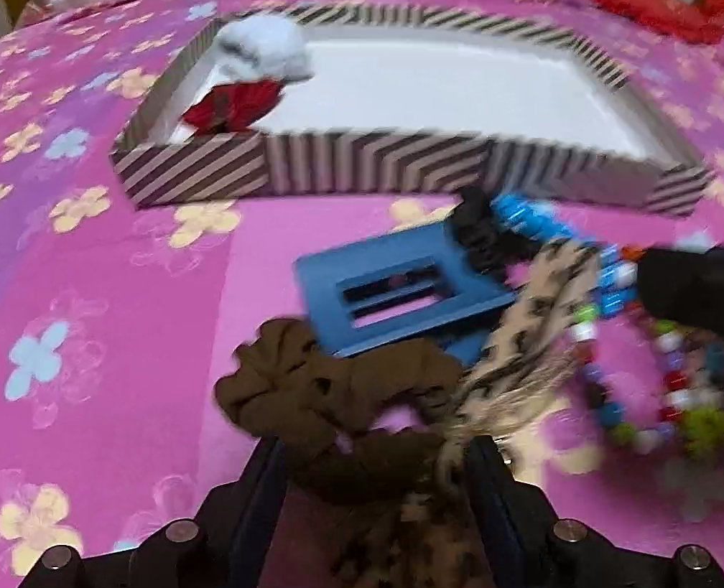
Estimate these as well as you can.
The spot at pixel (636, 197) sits 20.9 cm from the camera.
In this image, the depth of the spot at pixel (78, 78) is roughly 35.6 cm.
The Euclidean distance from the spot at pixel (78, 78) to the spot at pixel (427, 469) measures 48.8 cm.
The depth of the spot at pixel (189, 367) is 15.8 cm.
